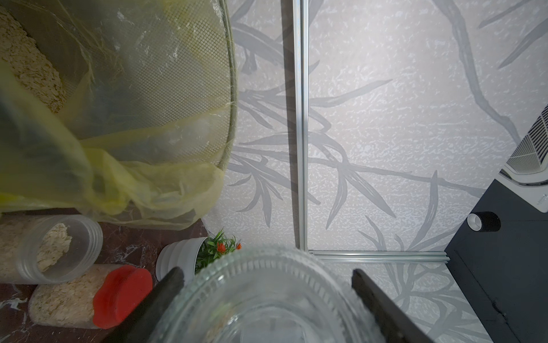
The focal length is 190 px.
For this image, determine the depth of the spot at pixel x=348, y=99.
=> It's about 18.6in away.
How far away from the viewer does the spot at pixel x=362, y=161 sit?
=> 22.4in from the camera.
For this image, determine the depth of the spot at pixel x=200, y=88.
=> The spot at pixel x=200, y=88 sits about 10.3in away.
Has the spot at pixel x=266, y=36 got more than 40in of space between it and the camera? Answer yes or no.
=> No
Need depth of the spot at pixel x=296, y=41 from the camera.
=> 14.8in.
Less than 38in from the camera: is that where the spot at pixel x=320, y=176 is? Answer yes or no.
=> Yes
